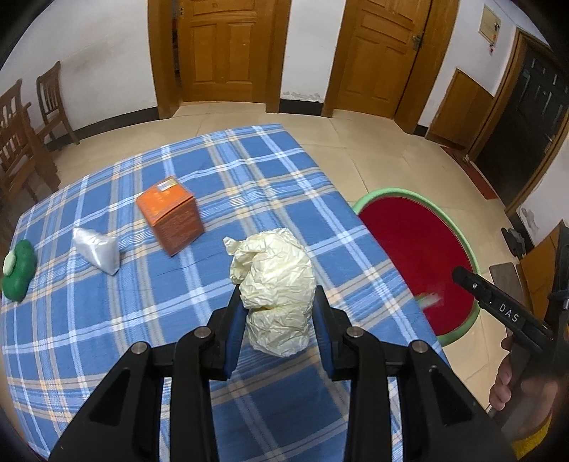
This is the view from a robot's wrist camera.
> Please provide the camera-relative position of the silver pouch as an (x, y, z) triple in cm, using the convention x right, y down, z forward.
(-17.3, 1.5, 15.1)
> Express the location of the crumpled cream paper ball relative to the camera as a 3D vector in cm, with the axes being x right, y down, z forward.
(-0.4, 1.3, 10.1)
